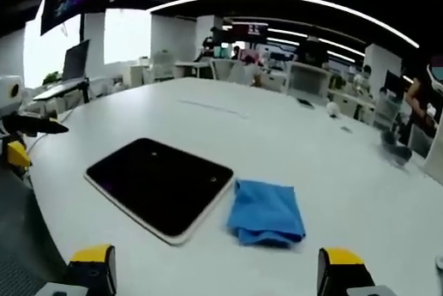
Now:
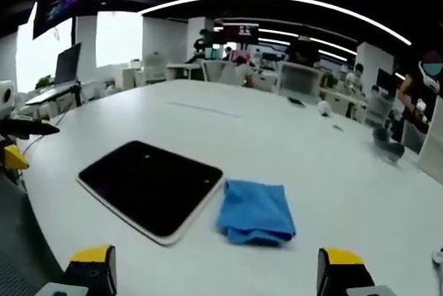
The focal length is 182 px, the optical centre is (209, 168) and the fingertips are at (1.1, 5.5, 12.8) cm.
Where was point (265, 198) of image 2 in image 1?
[276, 199]
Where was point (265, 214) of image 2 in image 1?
[275, 214]
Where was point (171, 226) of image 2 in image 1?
[181, 225]
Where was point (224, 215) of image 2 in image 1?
[234, 216]
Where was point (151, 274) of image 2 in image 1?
[158, 274]
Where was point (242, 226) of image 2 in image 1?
[253, 227]
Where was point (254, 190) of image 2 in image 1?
[264, 190]
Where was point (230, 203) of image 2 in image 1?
[240, 204]
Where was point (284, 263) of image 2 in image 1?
[291, 265]
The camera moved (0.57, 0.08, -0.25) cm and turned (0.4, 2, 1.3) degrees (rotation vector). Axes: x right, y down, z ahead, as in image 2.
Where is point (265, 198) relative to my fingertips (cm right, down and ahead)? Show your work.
In image 1: (276, 199)
Lens distortion: small
Without the rotation = (276, 199) rotated by (-0.4, -2, -1.3) degrees = (270, 198)
Shift in x = 270 - 265 = 5 px, too small to triangulate
Depth: about 24.1 cm
Right of the camera: about 7.8 cm
Down from the camera: about 4.2 cm
Offset = (right, down, depth) - fingertips = (7.8, 4.2, 24.1) - (1.1, 5.5, 12.8) = (6.7, -1.3, 11.3) cm
Between the fingers? no
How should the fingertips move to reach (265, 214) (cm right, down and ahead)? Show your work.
In image 1: (275, 214)
Lens distortion: small
Without the rotation = (275, 214) rotated by (-0.4, -2, -1.3) degrees = (269, 213)
Shift in x = 269 - 265 = 4 px, too small to triangulate
Depth: about 21.3 cm
Right of the camera: about 6.9 cm
Down from the camera: about 5.7 cm
Offset = (right, down, depth) - fingertips = (6.9, 5.7, 21.3) - (1.1, 5.5, 12.8) = (5.8, 0.2, 8.5) cm
Between the fingers? no
